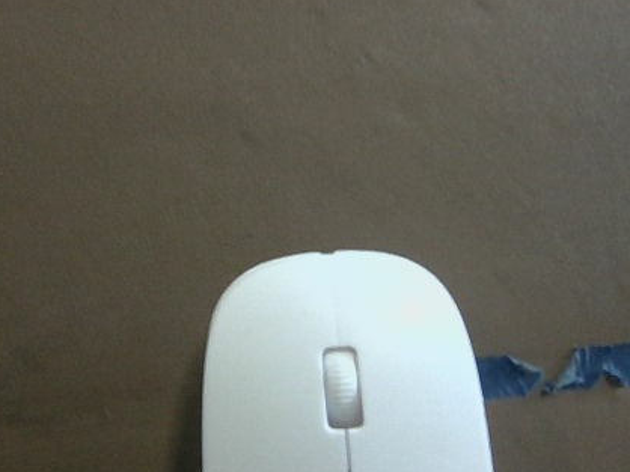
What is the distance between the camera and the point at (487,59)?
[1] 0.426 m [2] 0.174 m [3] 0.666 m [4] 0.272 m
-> 2
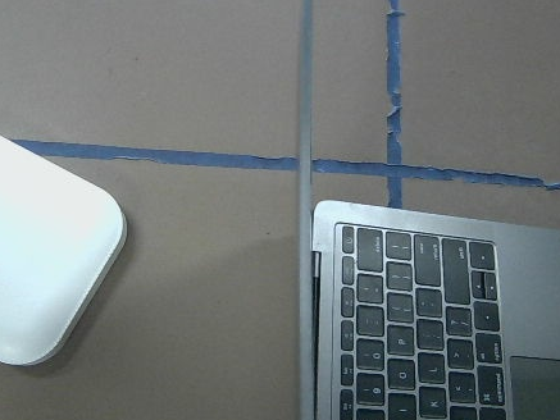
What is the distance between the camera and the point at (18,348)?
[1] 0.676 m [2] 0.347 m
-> 2
